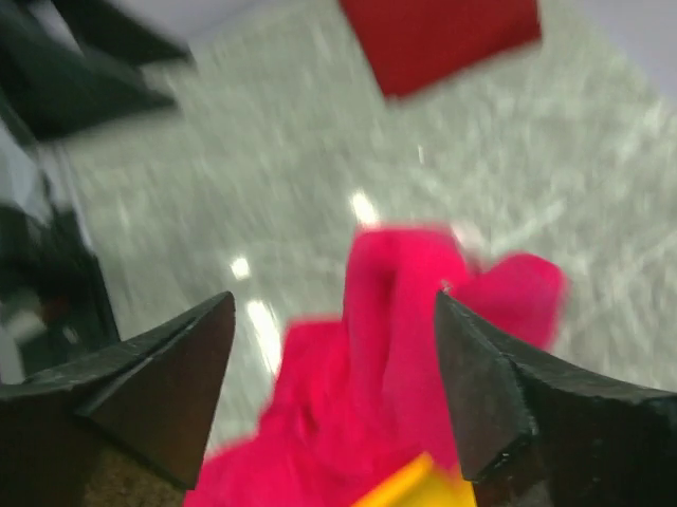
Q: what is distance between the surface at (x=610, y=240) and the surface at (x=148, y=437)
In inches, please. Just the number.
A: 19.2
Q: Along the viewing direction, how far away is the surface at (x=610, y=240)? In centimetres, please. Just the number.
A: 44.5
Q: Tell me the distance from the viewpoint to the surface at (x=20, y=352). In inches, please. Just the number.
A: 20.3
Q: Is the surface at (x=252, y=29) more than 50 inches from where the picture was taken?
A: no
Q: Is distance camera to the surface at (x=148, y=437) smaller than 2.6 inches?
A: no
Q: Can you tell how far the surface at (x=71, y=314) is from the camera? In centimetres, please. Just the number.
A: 51.5
